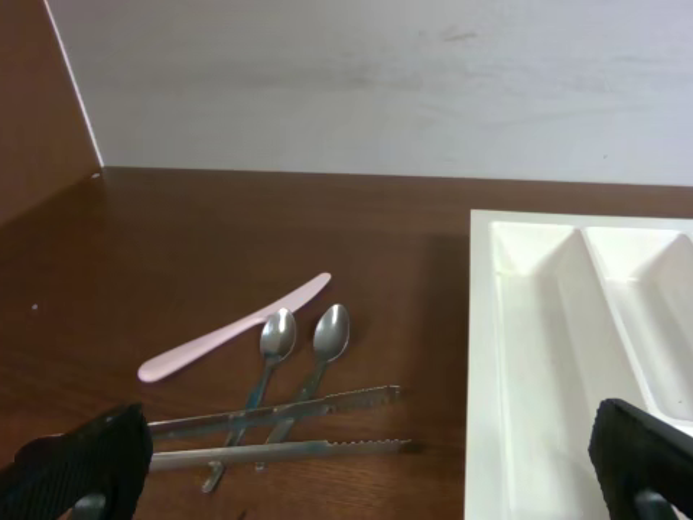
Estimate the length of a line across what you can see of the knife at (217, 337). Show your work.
True size ≈ 16.7 cm
Endpoints: (139, 377), (327, 282)
Apparent size = √((327 - 139)² + (377 - 282)²) = 211 px
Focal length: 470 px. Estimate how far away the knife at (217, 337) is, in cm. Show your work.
Depth = focal length × true size / apparent size = 470 × 16.7 / 211 = 37.2 cm
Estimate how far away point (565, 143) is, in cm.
56.1
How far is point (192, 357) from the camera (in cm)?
35.1
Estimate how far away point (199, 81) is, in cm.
60.3
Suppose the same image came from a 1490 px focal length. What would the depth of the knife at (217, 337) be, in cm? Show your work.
Depth = focal length × true size / apparent size = 1490 × 16.7 / 211 = 117.9 cm
